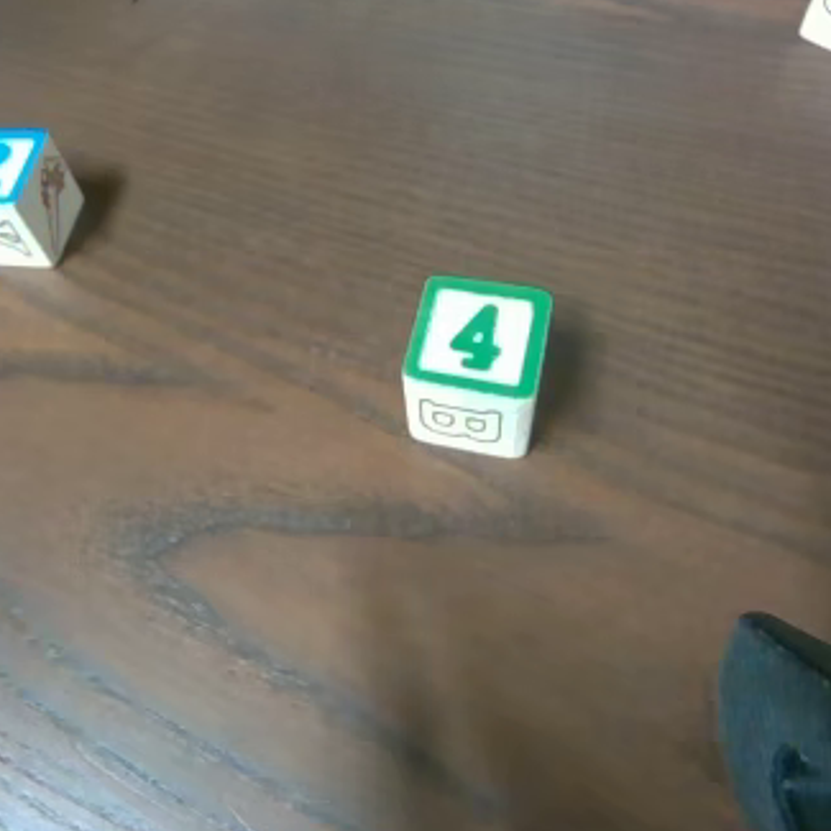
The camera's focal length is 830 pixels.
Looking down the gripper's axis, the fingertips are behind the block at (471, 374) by 9.6 cm.
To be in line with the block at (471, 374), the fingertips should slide 3.7 cm to the right.
